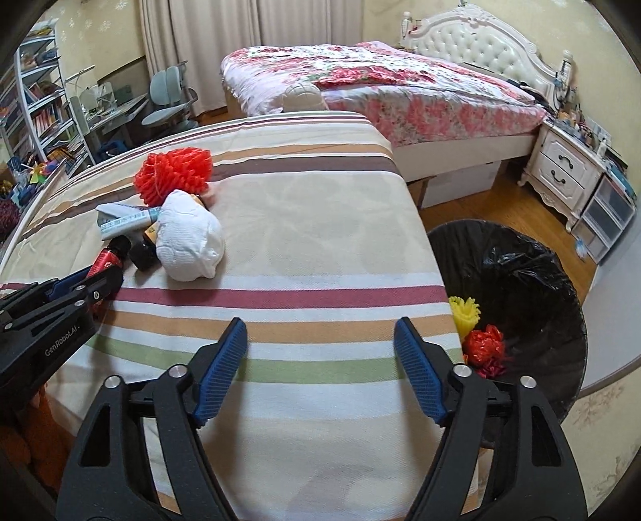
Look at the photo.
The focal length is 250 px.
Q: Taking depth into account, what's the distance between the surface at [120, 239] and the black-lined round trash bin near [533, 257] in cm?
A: around 44.6 centimetres
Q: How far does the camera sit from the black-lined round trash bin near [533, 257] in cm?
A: around 23.6 centimetres
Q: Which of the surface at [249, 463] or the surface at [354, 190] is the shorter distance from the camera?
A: the surface at [249, 463]
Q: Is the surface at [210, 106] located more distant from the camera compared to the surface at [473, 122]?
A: yes
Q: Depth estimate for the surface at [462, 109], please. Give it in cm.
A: around 66.9 centimetres
